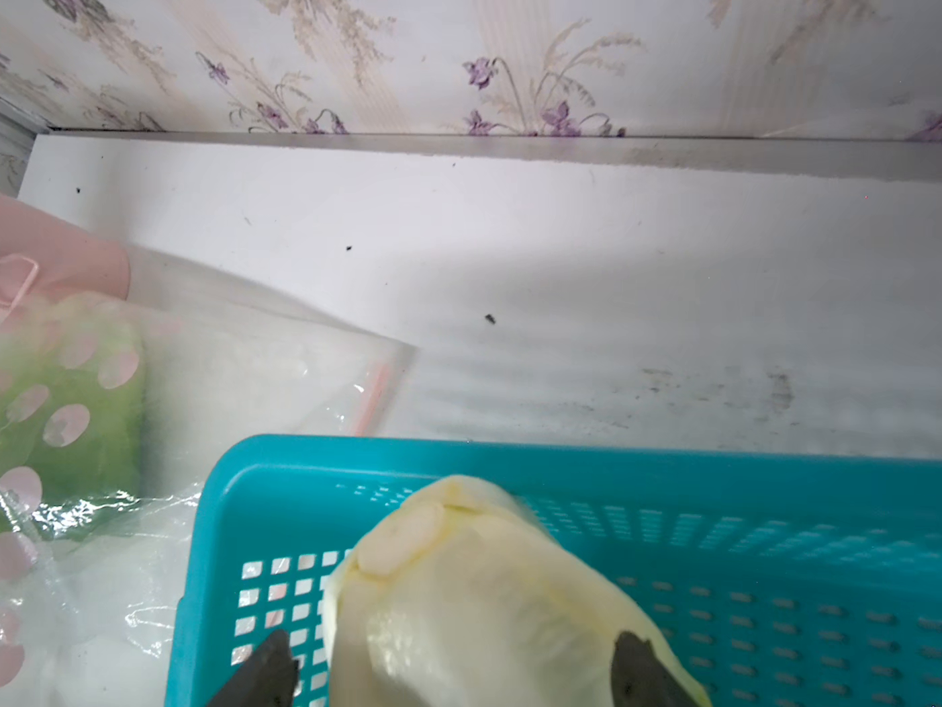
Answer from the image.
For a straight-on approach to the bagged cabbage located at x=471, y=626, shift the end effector 0.4 cm to the right and 0.7 cm up.
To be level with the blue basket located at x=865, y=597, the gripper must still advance 6.5 cm.
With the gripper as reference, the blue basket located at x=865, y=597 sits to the right.
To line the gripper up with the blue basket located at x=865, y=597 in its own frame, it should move 16.3 cm to the right and 5.6 cm down.
